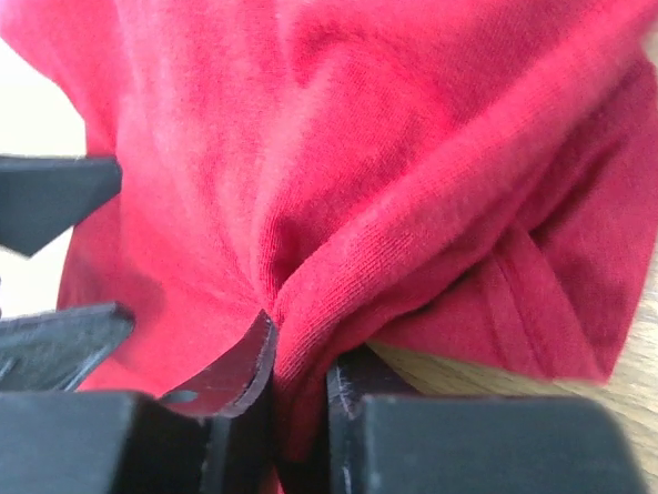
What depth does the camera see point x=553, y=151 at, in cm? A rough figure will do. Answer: 10 cm
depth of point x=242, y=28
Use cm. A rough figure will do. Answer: 13 cm
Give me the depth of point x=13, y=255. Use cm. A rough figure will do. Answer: 33 cm
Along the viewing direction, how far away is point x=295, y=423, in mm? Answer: 94 mm
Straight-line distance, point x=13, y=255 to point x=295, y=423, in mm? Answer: 336 mm
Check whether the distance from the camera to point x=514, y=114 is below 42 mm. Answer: no
